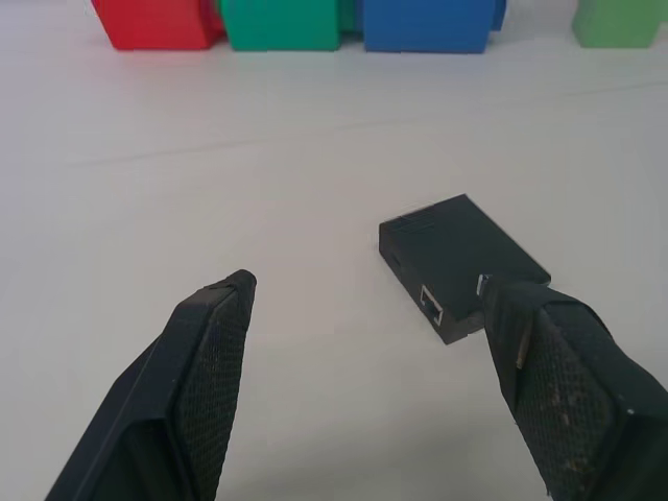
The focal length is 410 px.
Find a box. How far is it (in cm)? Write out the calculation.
Position in the image: (458, 265)
Endpoints: (409, 293), (500, 228)
Apparent size = sqrt((500 - 409)^2 + (293 - 228)^2) = 112 px
True size: about 4.9 cm
Distance from the camera = focal length * true size / apparent size = 410 * 4.9 / 112 = 17.9 cm
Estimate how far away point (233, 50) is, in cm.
38.0
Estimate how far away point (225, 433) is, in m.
0.079
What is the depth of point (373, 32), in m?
0.342
